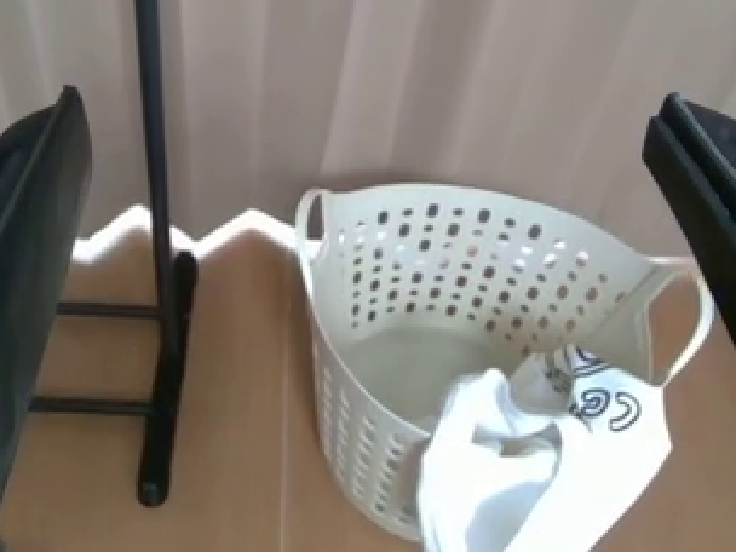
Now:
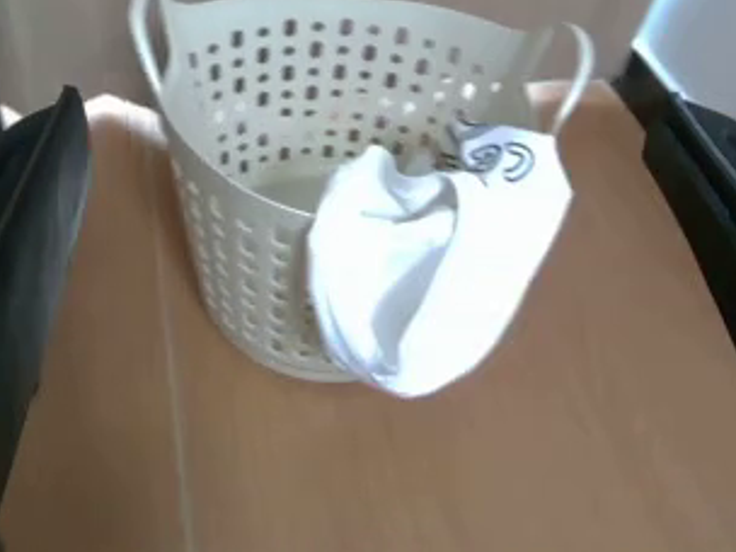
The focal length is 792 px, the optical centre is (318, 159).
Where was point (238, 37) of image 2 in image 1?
[384, 216]
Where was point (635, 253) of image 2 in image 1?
[732, 453]
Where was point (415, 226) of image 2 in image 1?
[519, 462]
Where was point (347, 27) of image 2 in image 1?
[485, 216]
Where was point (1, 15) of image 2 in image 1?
[180, 151]
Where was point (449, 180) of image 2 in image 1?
[555, 424]
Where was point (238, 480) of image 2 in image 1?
out of view
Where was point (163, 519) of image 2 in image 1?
out of view
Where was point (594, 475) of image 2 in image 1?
out of view
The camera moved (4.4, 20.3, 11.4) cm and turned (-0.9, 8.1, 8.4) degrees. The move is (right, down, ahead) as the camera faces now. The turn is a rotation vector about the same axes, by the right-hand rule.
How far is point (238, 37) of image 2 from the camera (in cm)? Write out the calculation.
Match in image 1: (384, 216)
Lens distortion: small
With the camera's turn undone = (384, 216) rotated by (0.9, -8.1, -8.4) degrees = (279, 201)
Shift in y = 201 - 37 = 164 px
Pixels from centre = 201 - 159 = 42 px
Depth = (focal length * move down - pixels from centre * move ahead) / shift = (792 * 20.3 - 42 * 11.4) / 164 = (16077.6 - 478.8) / 164 = 15598.8 / 164 = 95.1 cm
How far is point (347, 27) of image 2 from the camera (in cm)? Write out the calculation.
Match in image 1: (485, 216)
Lens distortion: small
With the camera's turn undone = (485, 216) rotated by (0.9, -8.1, -8.4) degrees = (376, 186)
Shift in y = 186 - 27 = 159 px
Pixels from centre = 186 - 159 = 27 px
Depth = (focal length * move down - pixels from centre * move ahead) / shift = (792 * 20.3 - 27 * 11.4) / 159 = (16077.6 - 307.8) / 159 = 15769.8 / 159 = 99.2 cm
